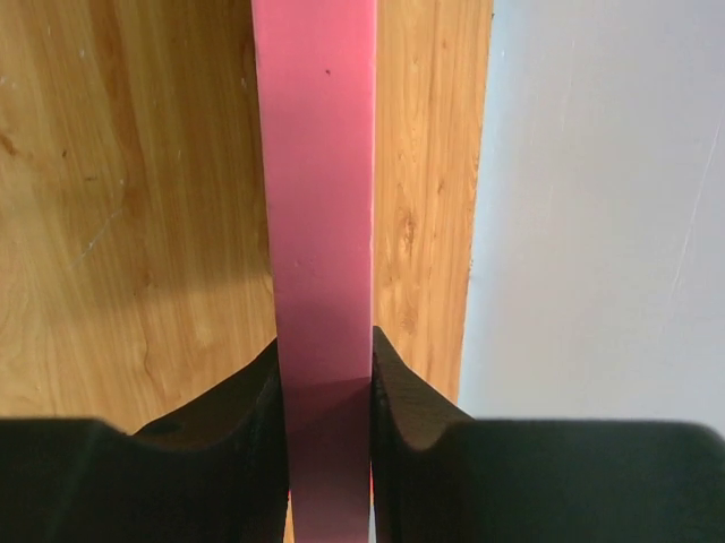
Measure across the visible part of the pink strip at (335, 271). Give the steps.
Actual size ≈ 1.8 cm
Edge pixels: (273, 271), (370, 271)
Size in pixels = 370 - 273 = 97 px
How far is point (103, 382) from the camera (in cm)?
30.0
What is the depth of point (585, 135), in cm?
54.6
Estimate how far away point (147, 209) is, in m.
0.292
